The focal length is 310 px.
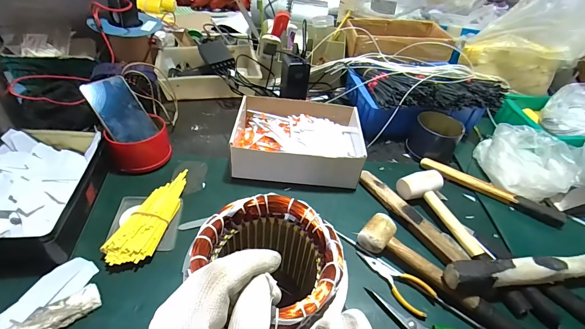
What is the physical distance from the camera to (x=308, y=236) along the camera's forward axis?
1.075 feet

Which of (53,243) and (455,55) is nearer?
(53,243)

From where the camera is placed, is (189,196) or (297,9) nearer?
(189,196)

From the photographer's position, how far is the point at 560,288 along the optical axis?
46.4cm

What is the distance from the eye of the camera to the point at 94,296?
40.1 cm

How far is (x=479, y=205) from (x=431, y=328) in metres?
0.290

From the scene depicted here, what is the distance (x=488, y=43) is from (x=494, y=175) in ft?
1.271

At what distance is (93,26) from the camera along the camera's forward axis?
685mm

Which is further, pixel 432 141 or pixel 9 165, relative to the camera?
pixel 432 141

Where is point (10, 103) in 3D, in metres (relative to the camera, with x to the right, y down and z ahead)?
(-0.519, -0.112, 0.573)

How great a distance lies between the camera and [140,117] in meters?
0.591

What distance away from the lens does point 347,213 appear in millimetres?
566

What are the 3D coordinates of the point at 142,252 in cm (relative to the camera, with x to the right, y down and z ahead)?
(-21.2, 12.5, 44.1)

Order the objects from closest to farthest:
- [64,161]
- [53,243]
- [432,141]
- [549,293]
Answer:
[53,243] < [549,293] < [64,161] < [432,141]

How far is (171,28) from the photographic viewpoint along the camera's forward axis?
912 millimetres

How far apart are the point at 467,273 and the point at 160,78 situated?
2.247ft

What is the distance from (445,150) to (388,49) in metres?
0.320

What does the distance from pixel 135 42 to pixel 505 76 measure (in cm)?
95.0

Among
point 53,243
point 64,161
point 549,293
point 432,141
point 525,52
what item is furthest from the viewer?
point 525,52

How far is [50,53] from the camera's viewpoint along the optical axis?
701mm

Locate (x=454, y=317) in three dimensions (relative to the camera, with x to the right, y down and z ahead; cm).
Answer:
(22.4, 21.1, 43.0)

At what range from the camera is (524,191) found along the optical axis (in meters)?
0.589

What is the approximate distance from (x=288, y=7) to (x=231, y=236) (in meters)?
0.805
